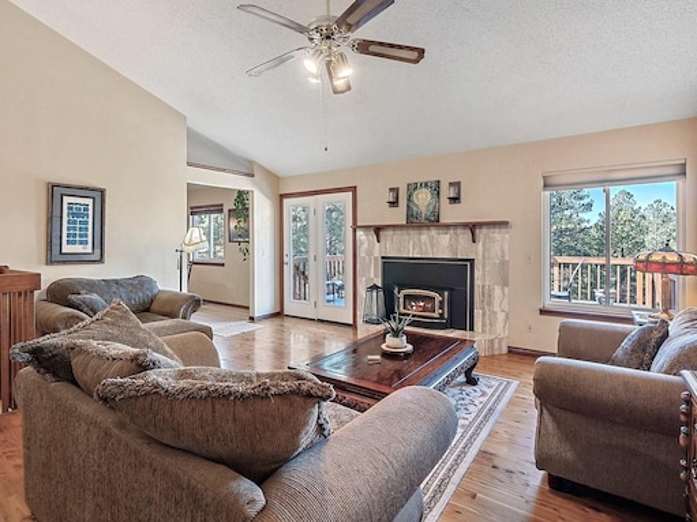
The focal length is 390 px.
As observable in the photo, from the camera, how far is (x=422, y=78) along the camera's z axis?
346 cm

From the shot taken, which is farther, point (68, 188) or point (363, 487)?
point (68, 188)

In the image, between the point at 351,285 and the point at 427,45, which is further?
the point at 351,285

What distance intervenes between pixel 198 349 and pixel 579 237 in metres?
3.85

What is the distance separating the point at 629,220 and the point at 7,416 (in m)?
5.57

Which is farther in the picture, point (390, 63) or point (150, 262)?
point (150, 262)

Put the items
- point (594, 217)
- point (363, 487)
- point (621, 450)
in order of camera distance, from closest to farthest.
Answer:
point (363, 487) → point (621, 450) → point (594, 217)

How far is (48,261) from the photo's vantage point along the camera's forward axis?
144 inches

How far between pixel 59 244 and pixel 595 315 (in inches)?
207

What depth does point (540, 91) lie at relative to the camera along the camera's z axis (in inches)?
134

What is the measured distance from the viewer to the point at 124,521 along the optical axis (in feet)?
3.60

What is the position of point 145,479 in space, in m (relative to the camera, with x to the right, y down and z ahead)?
(-0.51, 0.55, 1.01)

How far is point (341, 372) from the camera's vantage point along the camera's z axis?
2.47 m

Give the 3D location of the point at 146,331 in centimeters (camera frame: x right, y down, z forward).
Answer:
(-86, 30, 168)

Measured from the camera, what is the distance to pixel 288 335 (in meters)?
5.21

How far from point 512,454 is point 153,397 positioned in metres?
2.14

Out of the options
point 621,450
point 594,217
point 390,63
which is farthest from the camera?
point 594,217

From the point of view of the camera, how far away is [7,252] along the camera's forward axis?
3384mm

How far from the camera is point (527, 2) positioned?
2467 mm

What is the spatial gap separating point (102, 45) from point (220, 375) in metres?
4.09

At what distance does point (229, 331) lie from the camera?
5412 millimetres

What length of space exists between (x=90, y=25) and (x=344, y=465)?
14.2 feet

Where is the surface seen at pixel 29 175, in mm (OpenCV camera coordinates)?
(-2869, -778, 3458)
